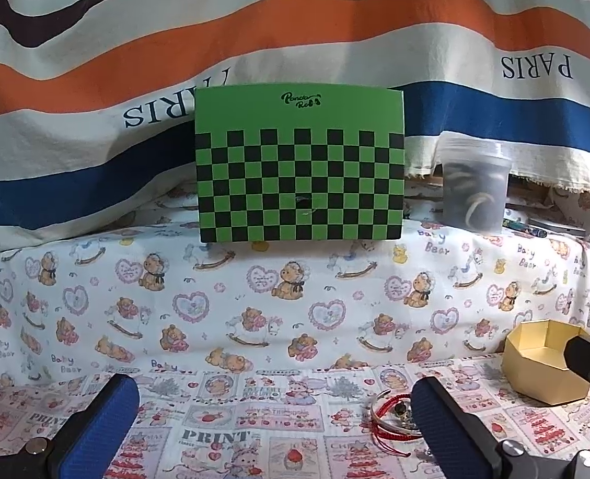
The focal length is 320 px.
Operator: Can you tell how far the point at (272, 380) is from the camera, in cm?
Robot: 28.8 centimetres
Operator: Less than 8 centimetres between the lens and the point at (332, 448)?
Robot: no
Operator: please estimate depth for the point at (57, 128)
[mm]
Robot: 239 millimetres
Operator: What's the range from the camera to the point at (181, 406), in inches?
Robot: 9.5 inches
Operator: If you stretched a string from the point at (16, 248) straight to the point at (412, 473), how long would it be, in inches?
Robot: 18.0 inches
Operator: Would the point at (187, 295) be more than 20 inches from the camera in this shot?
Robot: no
